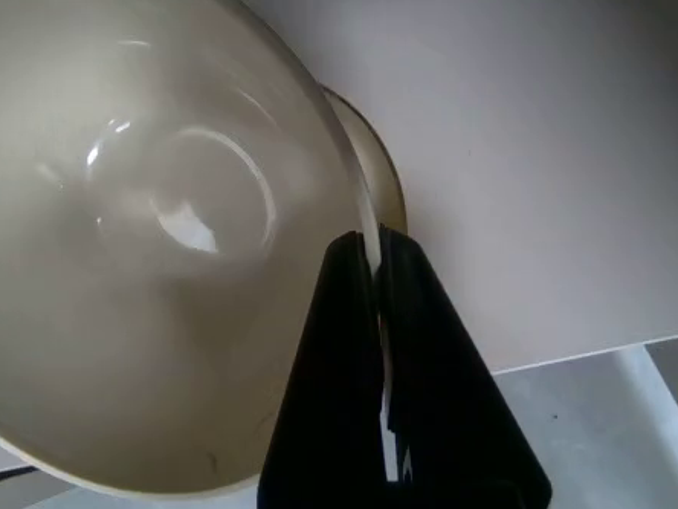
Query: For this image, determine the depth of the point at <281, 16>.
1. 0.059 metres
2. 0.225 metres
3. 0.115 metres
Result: 2
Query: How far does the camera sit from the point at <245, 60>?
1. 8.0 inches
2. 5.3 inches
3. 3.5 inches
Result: 2
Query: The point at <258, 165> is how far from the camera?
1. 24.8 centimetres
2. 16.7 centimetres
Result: 2
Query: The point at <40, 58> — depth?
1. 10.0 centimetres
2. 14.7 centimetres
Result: 2
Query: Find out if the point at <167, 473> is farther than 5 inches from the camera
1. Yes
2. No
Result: 1
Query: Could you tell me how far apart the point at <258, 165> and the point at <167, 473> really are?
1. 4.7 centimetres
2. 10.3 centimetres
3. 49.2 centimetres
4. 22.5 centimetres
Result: 2
